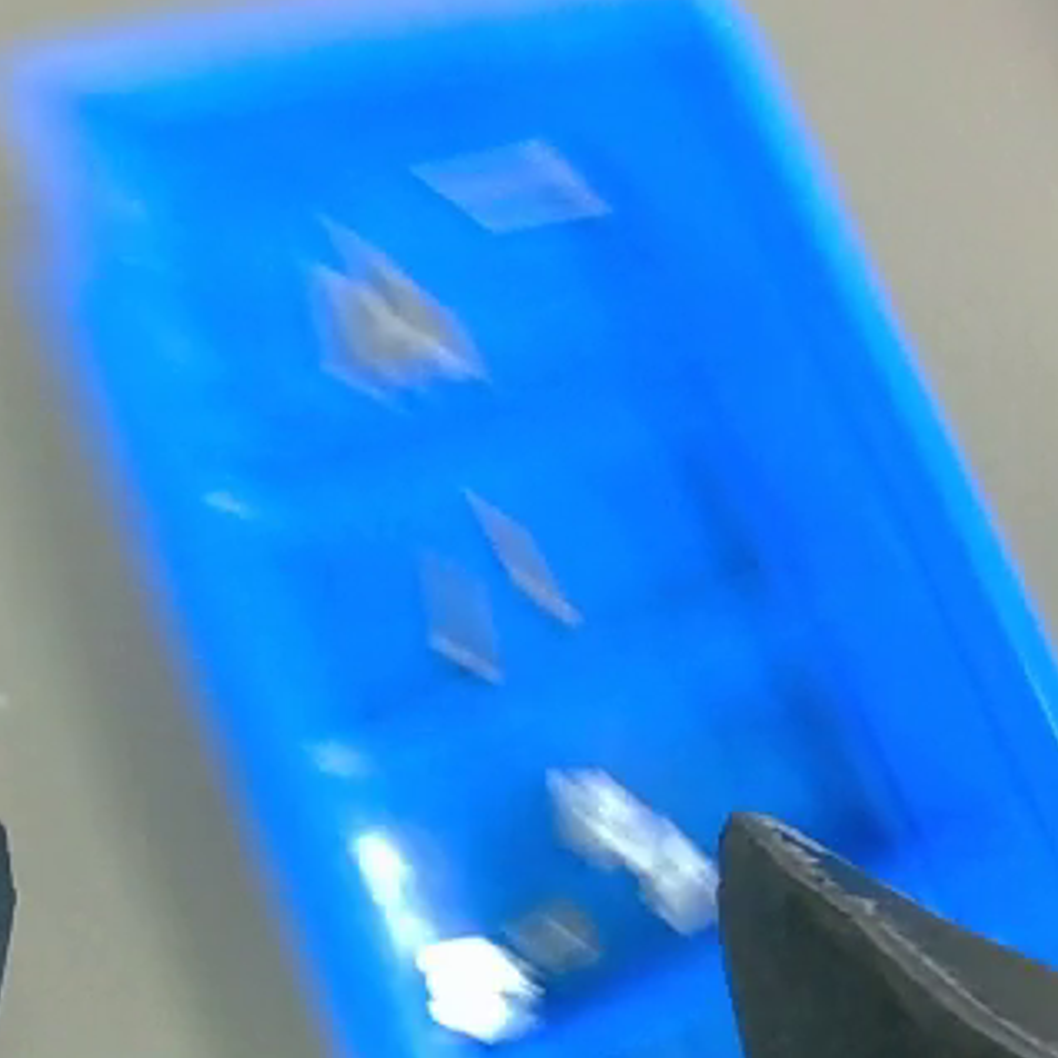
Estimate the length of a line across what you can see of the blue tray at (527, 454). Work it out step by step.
Physical size ≈ 20.4 cm
Edge pixels: (255, 827), (986, 523)
Size in the image = √((986 − 255)² + (827 − 523)²) = 792 px
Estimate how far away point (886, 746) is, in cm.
38.1
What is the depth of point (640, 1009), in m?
0.365
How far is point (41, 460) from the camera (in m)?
0.362
